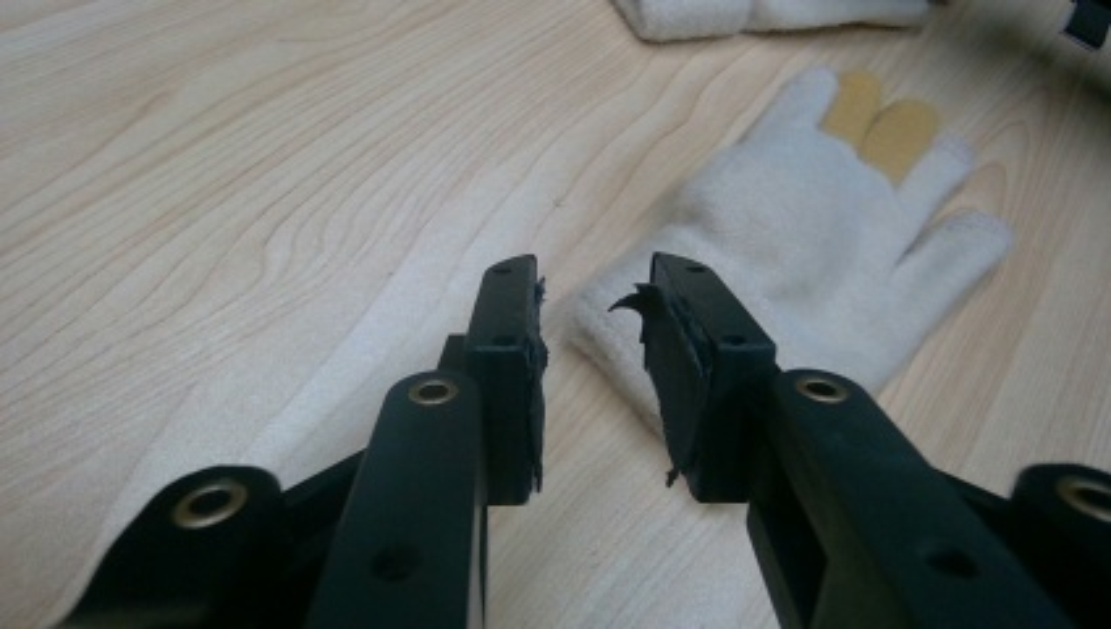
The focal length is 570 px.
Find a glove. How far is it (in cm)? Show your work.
Location: (810, 203)
Endpoints: (702, 171), (893, 373)
Size in the image = √((893 − 702)² + (373 − 171)²) = 278 px
Actual size ≈ 9.0 cm
Distance = focal length × actual size / size in the image = 570 × 9.0 / 278 = 18.5 cm
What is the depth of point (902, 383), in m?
0.185
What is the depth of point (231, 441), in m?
0.142
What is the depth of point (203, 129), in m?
0.186
